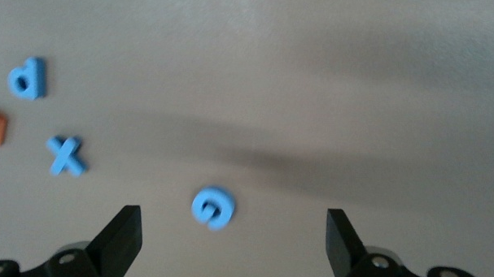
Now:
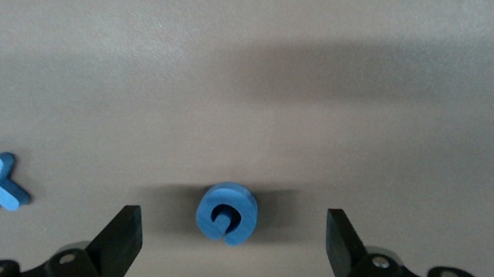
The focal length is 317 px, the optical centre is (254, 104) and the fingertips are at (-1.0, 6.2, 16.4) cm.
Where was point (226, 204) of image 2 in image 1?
[214, 200]
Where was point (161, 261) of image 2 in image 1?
[167, 239]
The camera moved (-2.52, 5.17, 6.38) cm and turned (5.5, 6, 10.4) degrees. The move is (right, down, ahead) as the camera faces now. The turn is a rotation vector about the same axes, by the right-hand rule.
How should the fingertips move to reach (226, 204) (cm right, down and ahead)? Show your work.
In image 1: (214, 200)
Lens distortion: small
Corrected for the turn = (214, 200) rotated by (-5.5, -6, -10.4) degrees = (200, 245)
Parallax in y = 245 − 204 = 41 px
Pixels from centre = 245 − 104 = 141 px
Depth = (focal length × move down − pixels from centre × move ahead) / parallax = (317 × 5.17 − 141 × 6.38) / 41 = (1638.89 − 899.58) / 41 = 739.31 / 41 = 18.0 cm
Right of the camera = (x − centre x) × depth / focal length = (226 − 254) × 18.0 / 317 = -1.6 cm
Down from the camera = (y − centre y) × depth / focal length = (204 − 104) × 18.0 / 317 = 5.7 cm
From the fingertips = (right, down, depth) − fingertips = (-1.6, 5.7, 18.0) − (-1.0, 6.2, 16.4) = (-0.6, -0.5, 1.6) cm
Between the fingers? no
